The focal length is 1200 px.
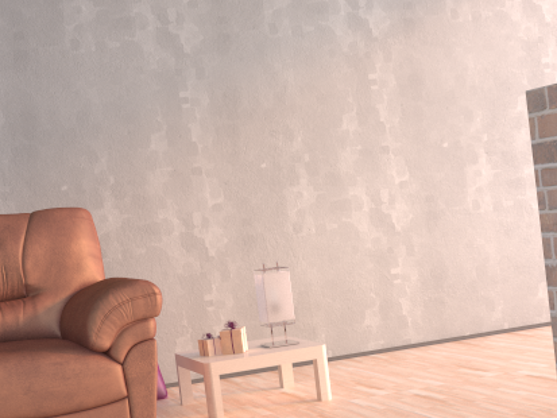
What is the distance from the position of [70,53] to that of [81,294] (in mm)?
1722

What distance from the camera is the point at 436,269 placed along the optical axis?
6.56m

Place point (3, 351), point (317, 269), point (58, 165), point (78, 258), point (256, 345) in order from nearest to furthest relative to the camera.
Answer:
point (3, 351)
point (78, 258)
point (256, 345)
point (58, 165)
point (317, 269)

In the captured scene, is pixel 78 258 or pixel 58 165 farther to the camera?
pixel 58 165

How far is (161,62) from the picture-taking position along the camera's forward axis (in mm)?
6098

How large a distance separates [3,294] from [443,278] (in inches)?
106

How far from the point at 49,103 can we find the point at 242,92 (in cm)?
101

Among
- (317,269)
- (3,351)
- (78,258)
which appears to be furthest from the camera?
(317,269)

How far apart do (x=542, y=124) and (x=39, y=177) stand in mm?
3578

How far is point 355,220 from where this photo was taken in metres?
6.42

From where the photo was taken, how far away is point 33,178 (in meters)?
5.87

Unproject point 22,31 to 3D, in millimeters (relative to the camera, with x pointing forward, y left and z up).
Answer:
(5872, 1263, 874)

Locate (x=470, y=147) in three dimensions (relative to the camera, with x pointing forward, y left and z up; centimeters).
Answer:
(665, -105, 33)

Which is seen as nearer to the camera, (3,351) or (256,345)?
(3,351)

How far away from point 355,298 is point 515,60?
5.33 feet

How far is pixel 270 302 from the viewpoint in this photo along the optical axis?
17.2 feet

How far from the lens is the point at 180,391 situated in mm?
5440

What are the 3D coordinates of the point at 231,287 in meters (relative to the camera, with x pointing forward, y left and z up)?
(6.18, 0.25, -0.41)

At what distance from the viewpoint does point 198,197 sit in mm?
6138

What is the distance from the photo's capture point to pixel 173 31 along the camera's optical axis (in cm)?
613

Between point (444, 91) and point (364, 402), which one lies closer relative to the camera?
point (364, 402)

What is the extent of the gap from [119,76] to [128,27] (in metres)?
0.25

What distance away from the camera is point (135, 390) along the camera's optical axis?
13.9 ft
